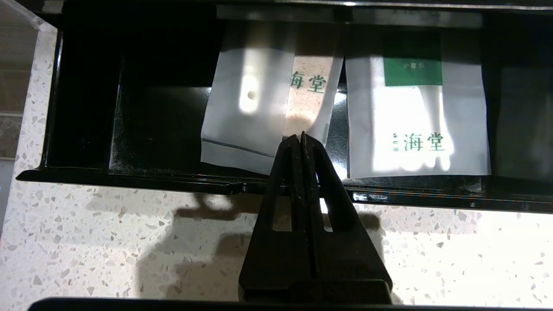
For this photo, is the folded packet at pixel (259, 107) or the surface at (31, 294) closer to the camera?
The folded packet at pixel (259, 107)

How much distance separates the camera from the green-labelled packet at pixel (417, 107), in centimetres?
13.5 centimetres

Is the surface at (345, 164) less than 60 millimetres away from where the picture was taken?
No

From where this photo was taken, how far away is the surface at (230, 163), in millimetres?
145 millimetres

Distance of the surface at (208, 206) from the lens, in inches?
6.3 inches

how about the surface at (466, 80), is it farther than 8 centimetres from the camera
Yes

